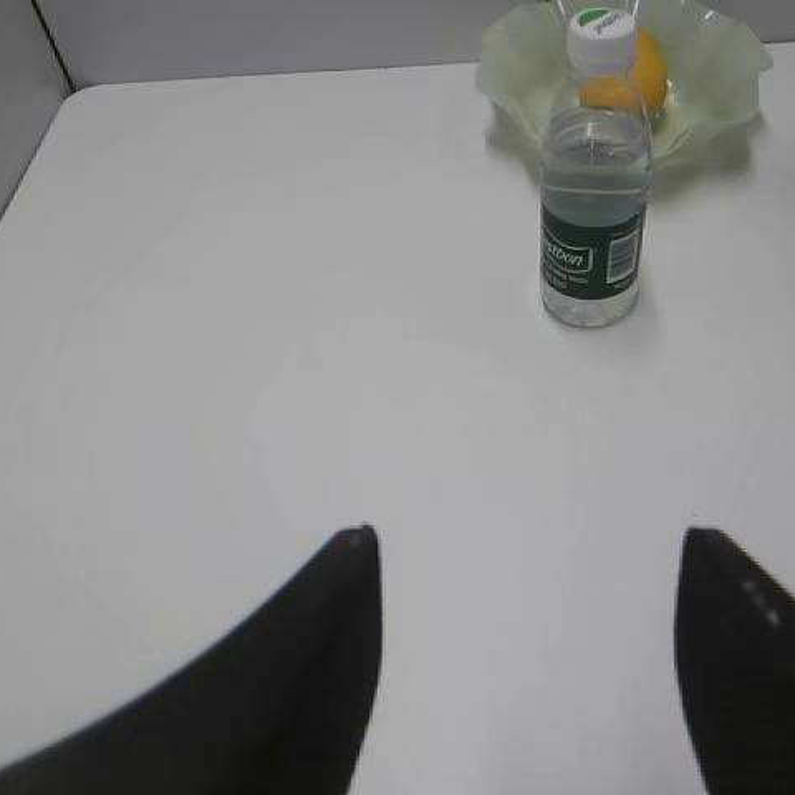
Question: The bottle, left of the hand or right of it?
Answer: Right.

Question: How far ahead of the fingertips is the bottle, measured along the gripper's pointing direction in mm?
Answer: 316 mm.

